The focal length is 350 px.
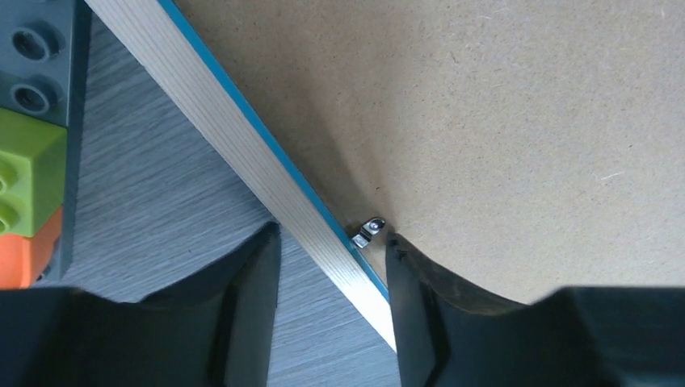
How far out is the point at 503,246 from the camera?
178 mm

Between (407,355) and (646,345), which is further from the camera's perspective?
(407,355)

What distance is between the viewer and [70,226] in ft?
0.453

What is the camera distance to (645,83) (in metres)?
0.127

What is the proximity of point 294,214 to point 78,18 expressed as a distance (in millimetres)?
86

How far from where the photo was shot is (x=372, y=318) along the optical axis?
179 millimetres

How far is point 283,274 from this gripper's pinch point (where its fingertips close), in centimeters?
4.2

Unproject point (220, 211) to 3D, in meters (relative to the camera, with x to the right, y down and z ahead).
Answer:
(-0.051, 0.007, 0.146)

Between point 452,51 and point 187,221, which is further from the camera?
point 187,221

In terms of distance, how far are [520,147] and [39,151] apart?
164 millimetres

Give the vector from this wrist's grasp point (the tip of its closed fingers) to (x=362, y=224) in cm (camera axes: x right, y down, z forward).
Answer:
(1.2, -0.5, 0.6)

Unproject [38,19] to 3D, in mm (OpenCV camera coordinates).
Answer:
(-82, -47, 93)

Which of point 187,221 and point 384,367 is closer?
point 187,221

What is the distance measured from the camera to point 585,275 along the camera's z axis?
0.647ft

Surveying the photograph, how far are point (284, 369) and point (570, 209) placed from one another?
0.639ft

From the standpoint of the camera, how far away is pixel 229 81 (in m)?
0.104

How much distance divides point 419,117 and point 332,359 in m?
0.173

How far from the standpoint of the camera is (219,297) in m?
0.074

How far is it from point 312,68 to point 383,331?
14.1cm

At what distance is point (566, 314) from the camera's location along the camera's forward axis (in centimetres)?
3.8

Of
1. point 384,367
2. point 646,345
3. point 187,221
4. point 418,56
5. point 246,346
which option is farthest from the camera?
point 384,367

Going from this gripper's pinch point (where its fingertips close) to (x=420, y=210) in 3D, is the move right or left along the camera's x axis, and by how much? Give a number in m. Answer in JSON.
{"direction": "right", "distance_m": 0.038}

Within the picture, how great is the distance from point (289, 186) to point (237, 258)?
31 mm

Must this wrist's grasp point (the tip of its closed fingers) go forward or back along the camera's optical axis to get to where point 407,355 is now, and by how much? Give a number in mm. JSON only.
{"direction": "back", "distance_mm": 46}

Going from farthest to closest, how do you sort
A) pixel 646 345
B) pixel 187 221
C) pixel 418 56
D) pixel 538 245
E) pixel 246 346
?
1. pixel 538 245
2. pixel 187 221
3. pixel 418 56
4. pixel 246 346
5. pixel 646 345

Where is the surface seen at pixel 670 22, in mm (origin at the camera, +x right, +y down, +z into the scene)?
(108, -56, 114)

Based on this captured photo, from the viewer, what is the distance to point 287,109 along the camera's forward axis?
0.395 ft
